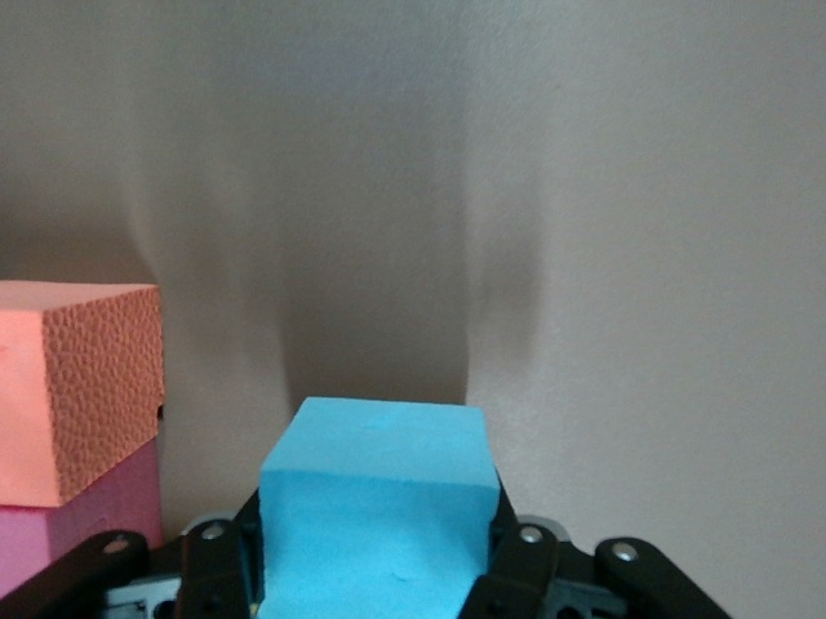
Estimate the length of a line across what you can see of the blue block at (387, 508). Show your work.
True size ~ 5.7 cm
Opposite edges: (261, 508), (494, 508)
Apparent size = 494 - 261 = 233 px
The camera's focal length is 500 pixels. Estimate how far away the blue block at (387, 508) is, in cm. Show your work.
Depth = focal length * true size / apparent size = 500 * 5.7 / 233 = 12.2 cm
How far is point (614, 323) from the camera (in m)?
0.188
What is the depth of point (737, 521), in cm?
20.1
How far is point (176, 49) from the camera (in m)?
0.176
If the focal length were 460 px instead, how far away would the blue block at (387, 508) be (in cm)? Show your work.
Depth = focal length * true size / apparent size = 460 * 5.7 / 233 = 11.3 cm
